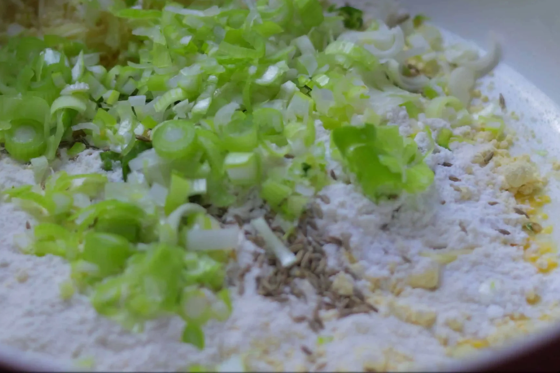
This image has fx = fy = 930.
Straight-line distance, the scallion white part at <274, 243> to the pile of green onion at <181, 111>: 0.041 m.
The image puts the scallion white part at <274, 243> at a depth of 0.182 m.
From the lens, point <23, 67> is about 0.225 m away.
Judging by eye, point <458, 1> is 0.250 m from the camera.
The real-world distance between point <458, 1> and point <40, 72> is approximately 0.114 m.
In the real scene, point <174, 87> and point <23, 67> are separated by 0.039 m, point to point.
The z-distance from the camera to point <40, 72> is 0.221 m.
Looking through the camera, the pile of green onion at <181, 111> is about 0.208 m away.
